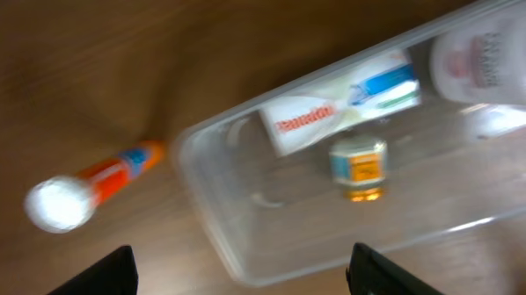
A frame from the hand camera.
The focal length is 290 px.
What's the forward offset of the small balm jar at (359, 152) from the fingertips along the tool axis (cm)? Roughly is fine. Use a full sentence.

Depth-wise, along the approach, the small balm jar at (359, 152) lies in front of the fingers by 15 cm.

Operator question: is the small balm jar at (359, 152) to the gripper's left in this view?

No.

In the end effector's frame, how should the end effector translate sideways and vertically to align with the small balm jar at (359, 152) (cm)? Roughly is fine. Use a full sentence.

The sideways and vertical offset from the gripper's axis to the small balm jar at (359, 152) is 10 cm right and 3 cm down.

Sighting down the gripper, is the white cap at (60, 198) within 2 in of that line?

No.

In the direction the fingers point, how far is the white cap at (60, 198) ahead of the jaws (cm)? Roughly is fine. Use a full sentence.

Depth-wise, along the approach, the white cap at (60, 198) lies in front of the fingers by 8 cm.

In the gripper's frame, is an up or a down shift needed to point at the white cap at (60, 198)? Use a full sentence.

To aim directly at the white cap at (60, 198), the end effector must shift, in its own frame, down.

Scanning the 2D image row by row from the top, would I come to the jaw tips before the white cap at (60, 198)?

No.

